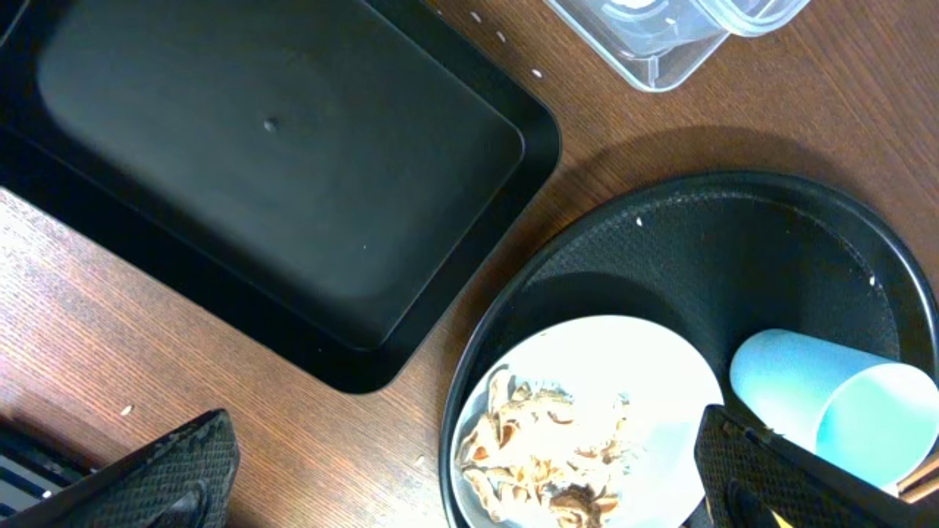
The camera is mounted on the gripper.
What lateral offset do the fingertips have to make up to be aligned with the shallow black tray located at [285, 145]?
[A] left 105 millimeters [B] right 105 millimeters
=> A
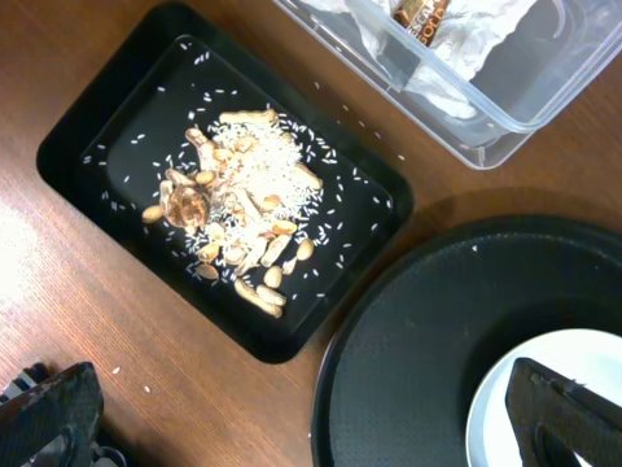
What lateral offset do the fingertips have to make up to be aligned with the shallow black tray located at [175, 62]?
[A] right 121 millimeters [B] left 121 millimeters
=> B
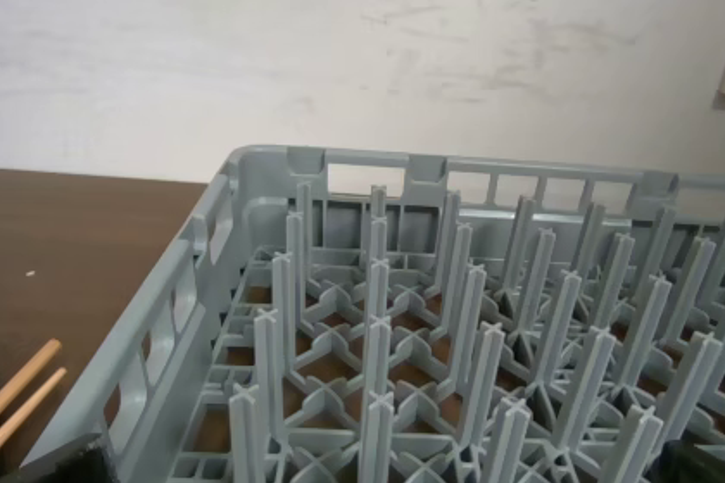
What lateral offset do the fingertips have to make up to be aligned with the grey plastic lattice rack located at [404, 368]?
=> right 13 millimeters
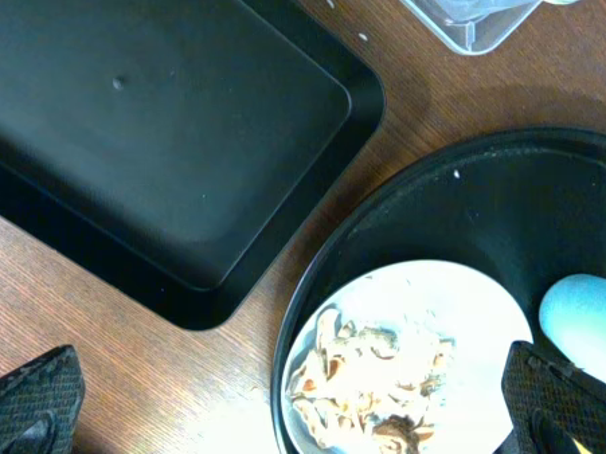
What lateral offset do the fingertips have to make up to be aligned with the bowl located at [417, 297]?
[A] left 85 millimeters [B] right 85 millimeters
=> B
